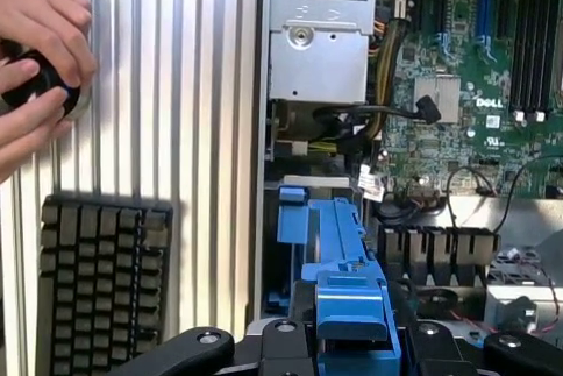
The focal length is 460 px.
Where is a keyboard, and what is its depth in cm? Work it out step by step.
Location: (102, 282)
Edges: (51, 299), (160, 305)
Apparent size = √((160 - 51)² + (305 - 299)²) = 109 px
True size ≈ 11.0 cm
Depth = focal length · true size / apparent size = 460 · 11.0 / 109 = 46.4 cm
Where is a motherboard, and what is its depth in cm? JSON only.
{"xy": [498, 38], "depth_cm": 44.0}
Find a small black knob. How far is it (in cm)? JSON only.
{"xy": [37, 80], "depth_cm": 39.8}
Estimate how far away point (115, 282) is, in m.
0.451
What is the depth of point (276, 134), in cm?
33.5
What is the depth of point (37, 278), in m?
0.475
